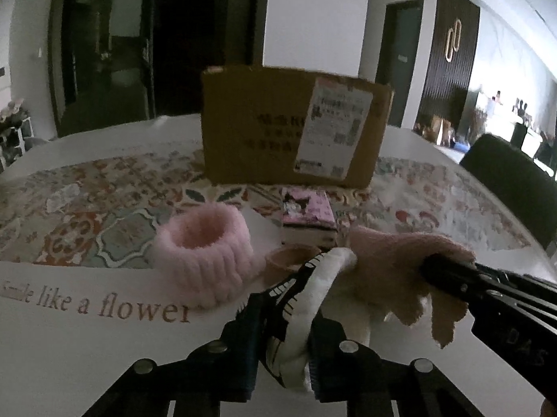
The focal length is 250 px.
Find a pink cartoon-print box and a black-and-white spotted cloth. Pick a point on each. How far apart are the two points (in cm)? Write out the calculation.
Pink cartoon-print box: pixel (308, 216), depth ≈ 23.3 cm
Black-and-white spotted cloth: pixel (306, 302), depth ≈ 9.6 cm
Difference across the image ≈ 4.8 cm
Depth difference = 23.3 - 9.6 = 13.7 cm
Straight-line distance = sqrt(difference across the image^2 + depth difference^2) = sqrt(4.8^2 + 13.7^2) = 14.5 cm
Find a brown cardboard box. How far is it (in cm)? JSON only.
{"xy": [293, 126], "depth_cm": 27.3}
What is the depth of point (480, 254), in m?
0.26
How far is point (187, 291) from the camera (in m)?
0.16
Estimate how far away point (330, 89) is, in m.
0.24
